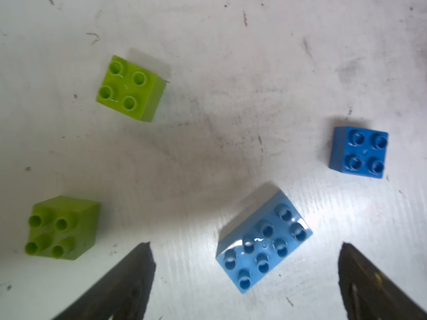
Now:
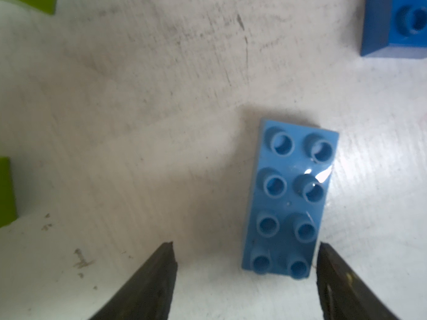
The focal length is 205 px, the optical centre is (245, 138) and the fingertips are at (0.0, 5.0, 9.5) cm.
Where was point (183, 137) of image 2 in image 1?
[215, 203]
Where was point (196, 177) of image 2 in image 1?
[219, 229]
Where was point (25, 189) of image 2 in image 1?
[105, 225]
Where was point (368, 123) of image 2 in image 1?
[331, 209]
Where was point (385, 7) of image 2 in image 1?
[340, 151]
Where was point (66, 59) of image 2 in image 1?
[152, 147]
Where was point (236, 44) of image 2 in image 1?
[256, 152]
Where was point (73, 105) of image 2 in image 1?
[150, 174]
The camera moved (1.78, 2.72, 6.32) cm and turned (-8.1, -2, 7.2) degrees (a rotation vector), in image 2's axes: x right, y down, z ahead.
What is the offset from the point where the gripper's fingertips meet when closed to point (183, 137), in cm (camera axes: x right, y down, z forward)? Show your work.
Same point in image 1: (215, 203)
Lens distortion: small
Without the rotation = (215, 203) rotated by (8.1, 2, -7.2) degrees = (229, 175)
Parallax in x = 229 - 183 = 46 px
Pixels from centre = 229 - 245 = -16 px
Depth = (focal length * move right - pixels from centre * move ahead) / parallax = (205 * 1.78 - (-16) * 6.32) / 46 = (364.9 - (-101.12)) / 46 = 466.02 / 46 = 10.1 cm
Right of the camera = (x - centre x) * depth / focal length = (183 - 245) * 10.1 / 205 = -3.1 cm
Down from the camera = (y - centre y) * depth / focal length = (137 - 138) * 10.1 / 205 = 0.0 cm
From the fingertips = (right, down, depth) - fingertips = (-3.1, 0.0, 10.1) - (0.0, 5.0, 9.5) = (-3.1, -5.0, 0.6) cm
Would closing now pinch that exact spot? no
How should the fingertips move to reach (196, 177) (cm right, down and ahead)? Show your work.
Same point in image 1: (219, 229)
Lens distortion: small
Without the rotation = (219, 229) rotated by (8.1, 2, -7.2) degrees = (237, 198)
Parallax in x = 237 - 196 = 41 px
Pixels from centre = 237 - 245 = -8 px
Depth = (focal length * move right - pixels from centre * move ahead) / parallax = (205 * 1.78 - (-8) * 6.32) / 41 = (364.9 - (-50.56)) / 41 = 415.46 / 41 = 10.1 cm
Right of the camera = (x - centre x) * depth / focal length = (196 - 245) * 10.1 / 205 = -2.4 cm
Down from the camera = (y - centre y) * depth / focal length = (177 - 138) * 10.1 / 205 = 1.9 cm
From the fingertips = (right, down, depth) - fingertips = (-2.4, 1.9, 10.1) - (0.0, 5.0, 9.5) = (-2.4, -3.1, 0.6) cm
Would closing now pinch that exact spot? no
